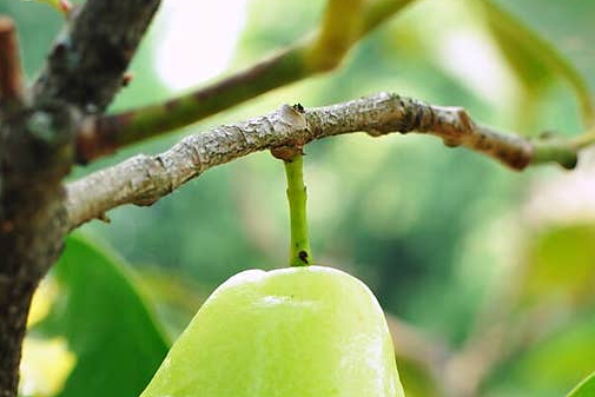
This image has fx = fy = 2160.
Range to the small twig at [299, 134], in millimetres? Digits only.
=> 286
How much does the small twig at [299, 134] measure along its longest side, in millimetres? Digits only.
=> 65
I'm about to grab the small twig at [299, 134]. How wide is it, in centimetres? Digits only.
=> 0.5
